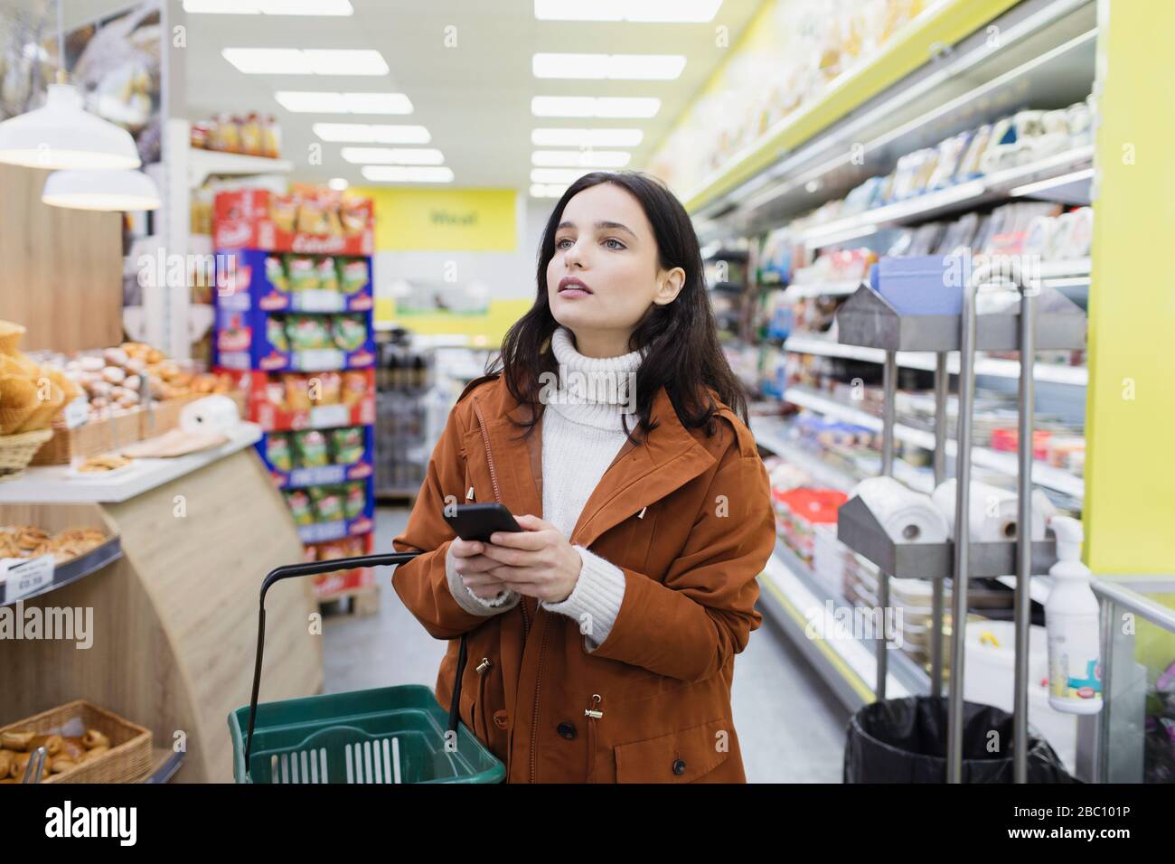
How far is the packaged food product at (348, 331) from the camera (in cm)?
496.5
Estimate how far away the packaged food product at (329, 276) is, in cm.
479.7
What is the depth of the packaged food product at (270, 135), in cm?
525.0
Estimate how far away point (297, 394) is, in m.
4.71
